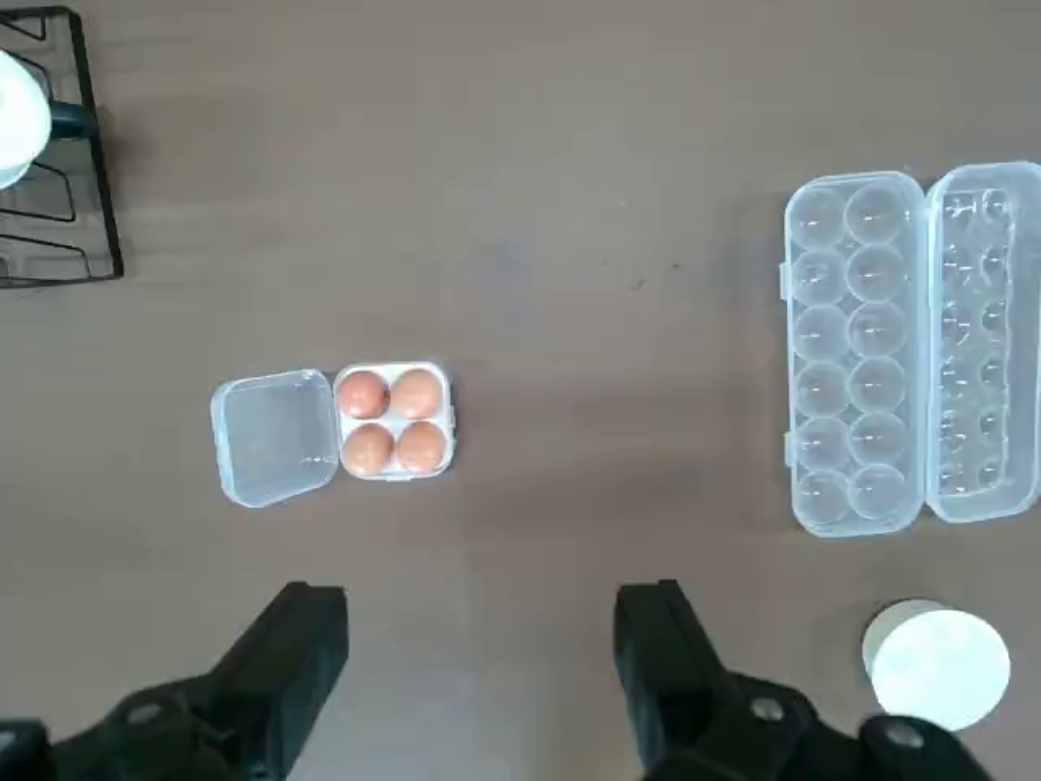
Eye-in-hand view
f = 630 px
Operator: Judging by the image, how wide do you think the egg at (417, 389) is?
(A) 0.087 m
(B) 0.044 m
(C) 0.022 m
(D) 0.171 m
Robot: B
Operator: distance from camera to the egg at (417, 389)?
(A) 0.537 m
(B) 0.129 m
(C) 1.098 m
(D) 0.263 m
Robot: A
